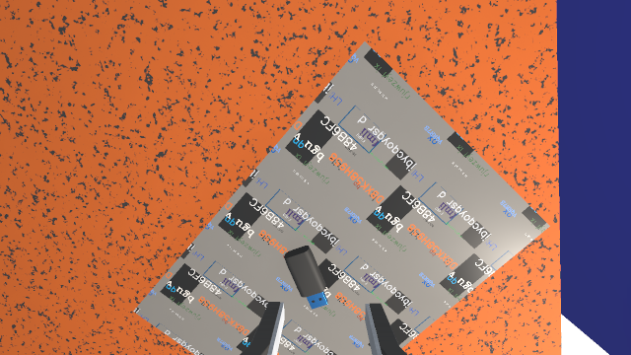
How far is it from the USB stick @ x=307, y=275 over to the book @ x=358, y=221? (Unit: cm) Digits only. 4.9
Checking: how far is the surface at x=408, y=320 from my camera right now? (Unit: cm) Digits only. 19.4
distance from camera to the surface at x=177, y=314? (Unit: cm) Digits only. 19.9
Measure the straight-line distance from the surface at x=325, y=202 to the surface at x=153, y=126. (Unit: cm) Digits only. 14.1
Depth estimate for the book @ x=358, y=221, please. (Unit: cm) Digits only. 17.8
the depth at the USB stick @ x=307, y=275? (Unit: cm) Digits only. 17.7
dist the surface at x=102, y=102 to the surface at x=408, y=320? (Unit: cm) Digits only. 27.4
